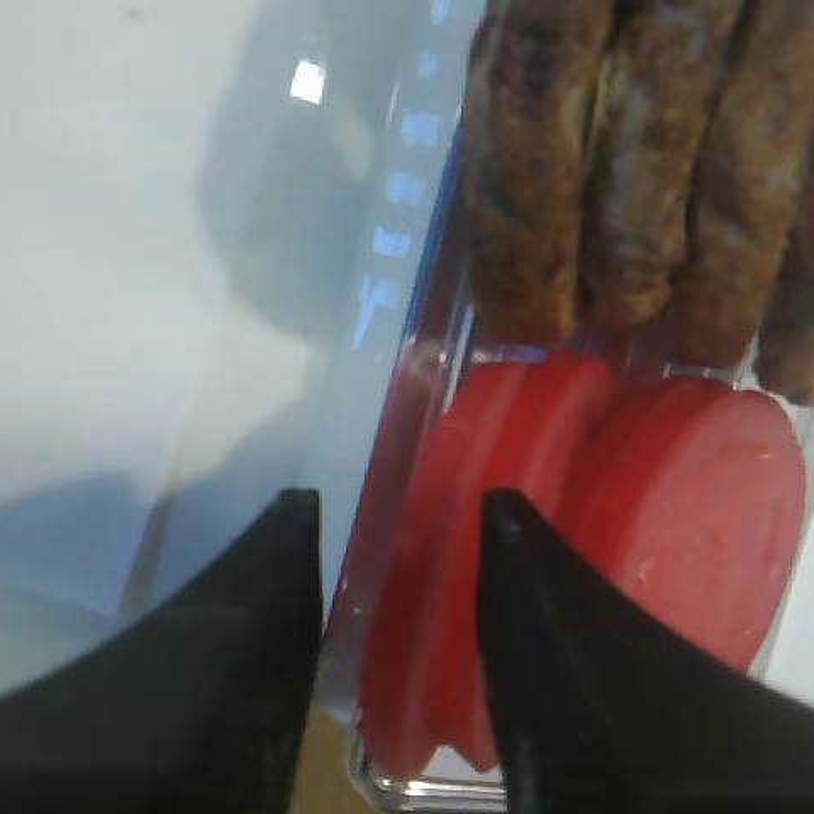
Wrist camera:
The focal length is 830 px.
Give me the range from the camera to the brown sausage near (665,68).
The brown sausage near (665,68) sits about 114 mm away.
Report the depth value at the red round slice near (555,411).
I'd say 150 mm.
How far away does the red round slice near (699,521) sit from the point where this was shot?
175 mm from the camera.
